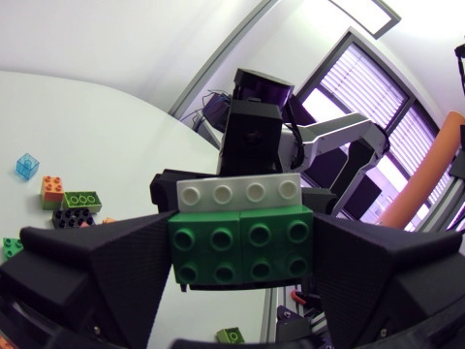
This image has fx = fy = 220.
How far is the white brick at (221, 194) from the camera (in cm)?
11.6
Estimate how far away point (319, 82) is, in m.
2.250
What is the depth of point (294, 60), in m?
2.162
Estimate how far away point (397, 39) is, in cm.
166.0
